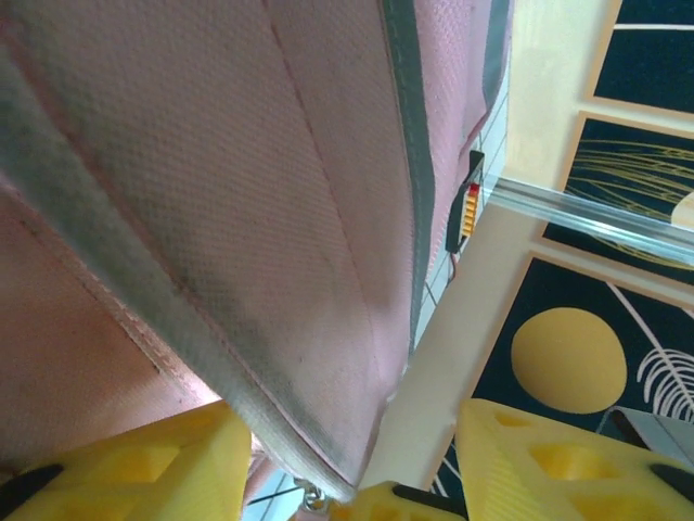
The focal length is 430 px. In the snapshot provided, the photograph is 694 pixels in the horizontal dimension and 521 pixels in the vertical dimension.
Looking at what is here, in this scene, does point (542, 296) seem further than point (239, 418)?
Yes

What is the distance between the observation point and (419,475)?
0.722 m

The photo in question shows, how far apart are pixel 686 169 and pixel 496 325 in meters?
0.366

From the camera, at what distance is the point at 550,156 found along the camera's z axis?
711 mm

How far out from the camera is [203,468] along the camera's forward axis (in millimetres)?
64

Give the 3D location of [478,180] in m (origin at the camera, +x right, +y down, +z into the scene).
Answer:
(0.185, -0.113, 0.591)

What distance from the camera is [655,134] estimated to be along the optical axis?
56.7 cm

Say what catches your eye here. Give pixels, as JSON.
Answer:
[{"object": "bag", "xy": [249, 272]}]

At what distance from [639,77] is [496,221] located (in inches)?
14.44

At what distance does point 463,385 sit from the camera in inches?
29.66

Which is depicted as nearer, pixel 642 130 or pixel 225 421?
pixel 225 421

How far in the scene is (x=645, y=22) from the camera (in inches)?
17.53

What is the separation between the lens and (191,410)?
82 millimetres

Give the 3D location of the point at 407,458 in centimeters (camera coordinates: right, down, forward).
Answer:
(10.7, 33.6, 73.5)

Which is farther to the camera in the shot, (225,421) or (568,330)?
(568,330)

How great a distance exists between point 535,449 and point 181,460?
57mm

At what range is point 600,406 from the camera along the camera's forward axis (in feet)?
2.270

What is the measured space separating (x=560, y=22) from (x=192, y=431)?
58.2 cm
